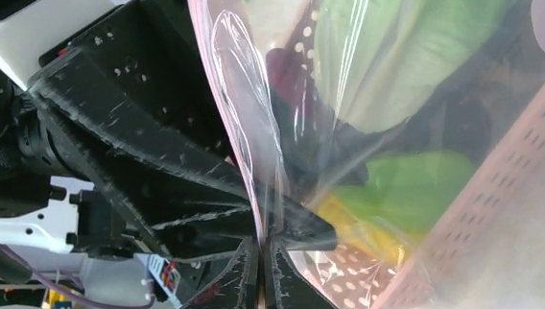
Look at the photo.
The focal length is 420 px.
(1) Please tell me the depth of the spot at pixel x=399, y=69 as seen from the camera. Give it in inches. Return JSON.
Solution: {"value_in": 9.8}
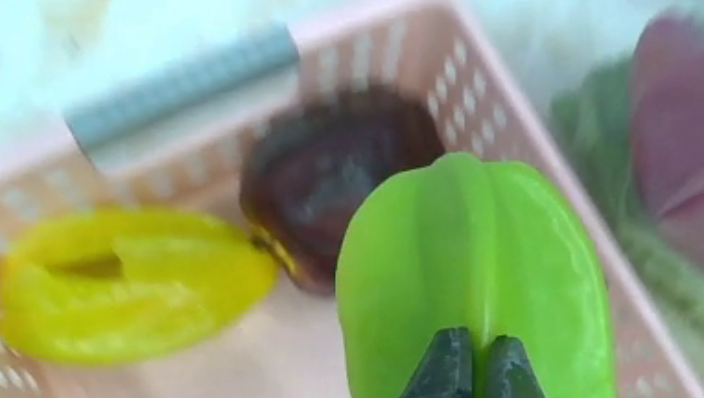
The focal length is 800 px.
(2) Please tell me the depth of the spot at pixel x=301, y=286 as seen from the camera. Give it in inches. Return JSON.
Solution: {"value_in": 12.5}
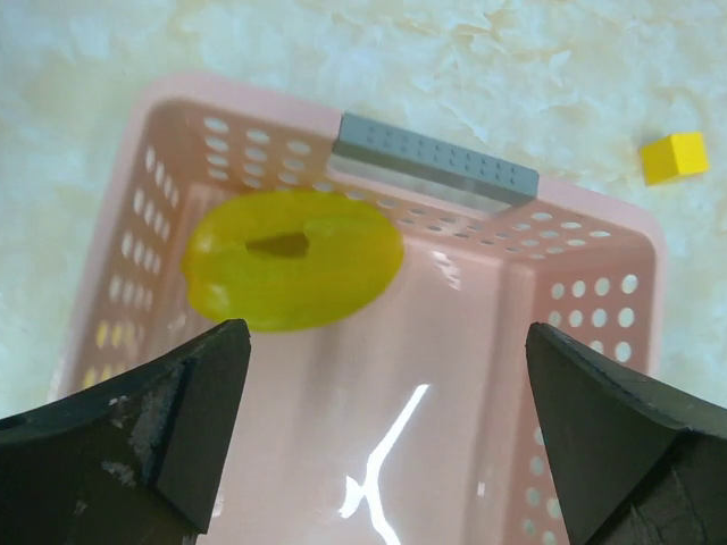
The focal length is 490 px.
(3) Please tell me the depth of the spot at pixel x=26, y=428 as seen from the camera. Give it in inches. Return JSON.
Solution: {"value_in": 2.9}
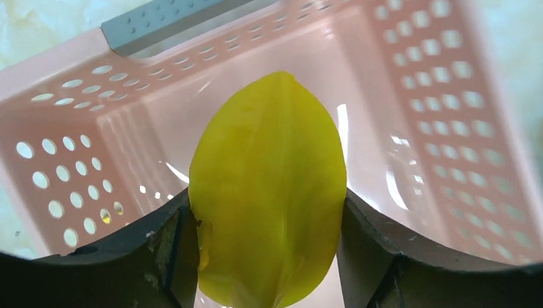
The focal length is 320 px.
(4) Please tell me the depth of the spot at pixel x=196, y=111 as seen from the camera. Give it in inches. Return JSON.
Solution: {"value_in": 8.3}
